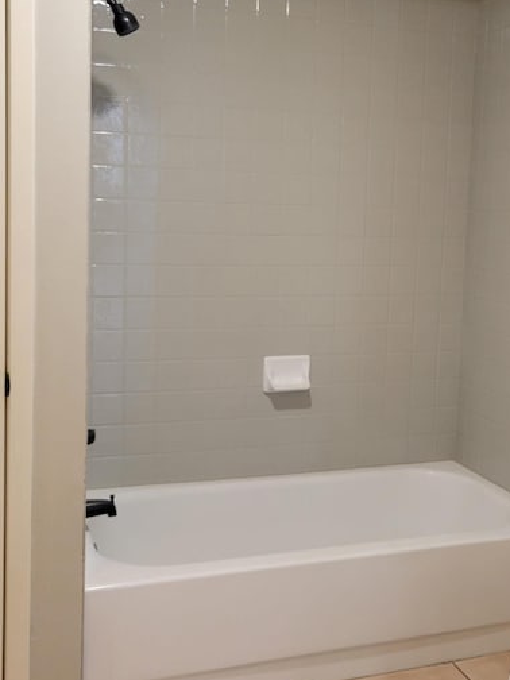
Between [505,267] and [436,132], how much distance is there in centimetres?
60

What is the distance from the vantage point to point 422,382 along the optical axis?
334 centimetres

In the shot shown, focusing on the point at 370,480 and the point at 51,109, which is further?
the point at 370,480

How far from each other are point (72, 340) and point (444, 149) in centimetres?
177

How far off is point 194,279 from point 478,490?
1.31m

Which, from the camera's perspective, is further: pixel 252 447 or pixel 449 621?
pixel 252 447

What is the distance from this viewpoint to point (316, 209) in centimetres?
311

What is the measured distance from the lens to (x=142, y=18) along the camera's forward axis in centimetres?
282

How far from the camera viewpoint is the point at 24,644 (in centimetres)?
222

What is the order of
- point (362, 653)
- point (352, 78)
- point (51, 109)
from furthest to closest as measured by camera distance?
point (352, 78) → point (362, 653) → point (51, 109)

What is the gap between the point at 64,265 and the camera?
2110mm

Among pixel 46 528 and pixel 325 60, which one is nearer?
pixel 46 528

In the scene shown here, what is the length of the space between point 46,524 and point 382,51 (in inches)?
80.5

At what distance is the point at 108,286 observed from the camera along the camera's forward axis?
115 inches

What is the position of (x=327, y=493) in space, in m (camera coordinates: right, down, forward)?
(0.27, 0.57, 3.19)

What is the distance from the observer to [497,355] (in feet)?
10.2

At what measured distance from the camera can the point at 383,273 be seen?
3231 mm

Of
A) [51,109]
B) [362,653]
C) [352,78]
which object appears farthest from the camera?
[352,78]

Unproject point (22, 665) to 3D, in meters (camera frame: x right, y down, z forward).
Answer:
(-0.58, 0.82, 2.22)

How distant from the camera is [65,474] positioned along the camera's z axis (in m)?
2.19

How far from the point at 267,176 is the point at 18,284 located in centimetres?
123

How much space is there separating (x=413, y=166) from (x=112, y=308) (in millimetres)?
1257

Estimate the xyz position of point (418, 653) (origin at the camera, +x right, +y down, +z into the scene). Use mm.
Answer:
(514, 978, 2654)
